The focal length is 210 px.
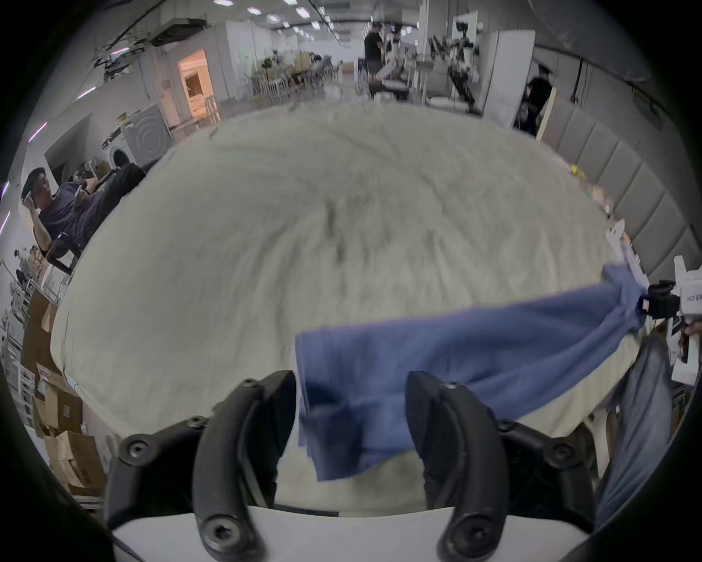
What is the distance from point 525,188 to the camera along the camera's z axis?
0.319 m

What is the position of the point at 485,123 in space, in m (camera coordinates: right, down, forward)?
(0.611, -0.720, 0.635)

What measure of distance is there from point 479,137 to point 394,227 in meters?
0.588

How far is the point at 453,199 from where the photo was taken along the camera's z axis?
26.6 centimetres

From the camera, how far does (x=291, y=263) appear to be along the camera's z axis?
0.662ft

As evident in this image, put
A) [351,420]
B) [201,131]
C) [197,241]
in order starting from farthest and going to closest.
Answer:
[201,131] > [197,241] > [351,420]

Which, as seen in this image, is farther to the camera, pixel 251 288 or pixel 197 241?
pixel 197 241

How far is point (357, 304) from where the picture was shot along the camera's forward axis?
0.586 ft

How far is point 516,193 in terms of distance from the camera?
30.2cm

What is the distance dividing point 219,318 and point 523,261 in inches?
13.96

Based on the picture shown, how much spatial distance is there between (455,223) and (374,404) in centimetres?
22.4

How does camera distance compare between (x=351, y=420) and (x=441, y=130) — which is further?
(x=441, y=130)

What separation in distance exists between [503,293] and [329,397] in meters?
0.197

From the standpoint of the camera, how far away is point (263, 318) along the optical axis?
0.561 ft

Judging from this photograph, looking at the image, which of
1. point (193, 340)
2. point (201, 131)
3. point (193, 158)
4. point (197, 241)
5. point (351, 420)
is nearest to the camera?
point (351, 420)

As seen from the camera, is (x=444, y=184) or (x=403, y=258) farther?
(x=444, y=184)

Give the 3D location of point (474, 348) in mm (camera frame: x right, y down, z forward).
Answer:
(93, 51, 135)

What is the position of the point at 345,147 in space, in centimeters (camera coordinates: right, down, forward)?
(-1.1, -26.2, 35.2)

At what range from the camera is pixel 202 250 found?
217mm

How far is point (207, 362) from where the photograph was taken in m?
0.147

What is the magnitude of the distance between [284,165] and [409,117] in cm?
48.9

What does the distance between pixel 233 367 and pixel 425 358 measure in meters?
0.152

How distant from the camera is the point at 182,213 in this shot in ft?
0.871
